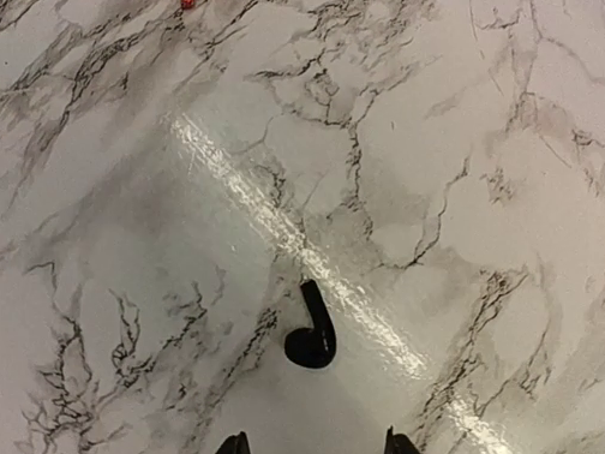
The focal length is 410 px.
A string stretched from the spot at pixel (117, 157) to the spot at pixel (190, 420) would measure 11.0 centimetres.
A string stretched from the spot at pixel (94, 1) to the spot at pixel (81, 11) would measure 0.8 centimetres.
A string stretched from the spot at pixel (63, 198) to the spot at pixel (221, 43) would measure 9.5 centimetres.
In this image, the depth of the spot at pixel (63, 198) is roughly 15.1 centimetres.
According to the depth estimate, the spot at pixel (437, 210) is 15.7 centimetres from the camera.
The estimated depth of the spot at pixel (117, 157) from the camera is 15.5 centimetres.
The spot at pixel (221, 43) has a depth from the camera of 16.3 centimetres.
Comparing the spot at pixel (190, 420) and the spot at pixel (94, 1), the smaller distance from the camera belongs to the spot at pixel (190, 420).
